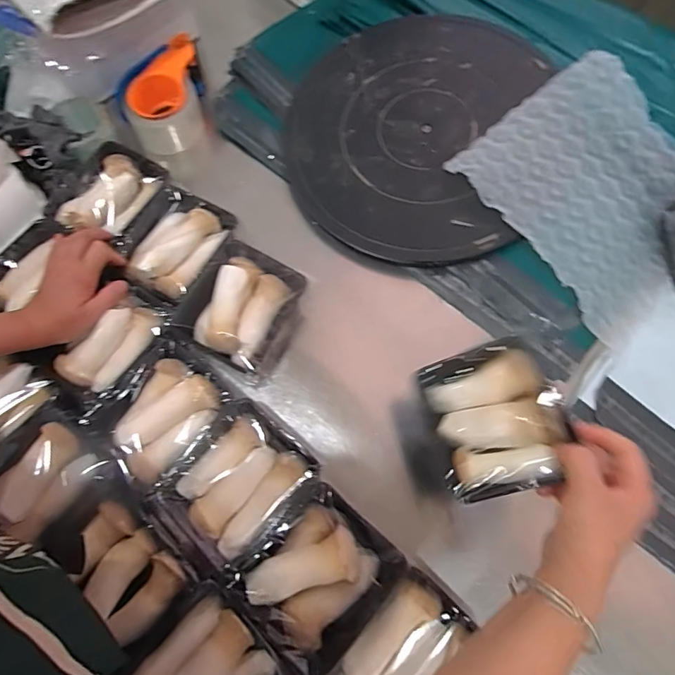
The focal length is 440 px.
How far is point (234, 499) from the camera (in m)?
0.458
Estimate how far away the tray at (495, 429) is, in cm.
43.9
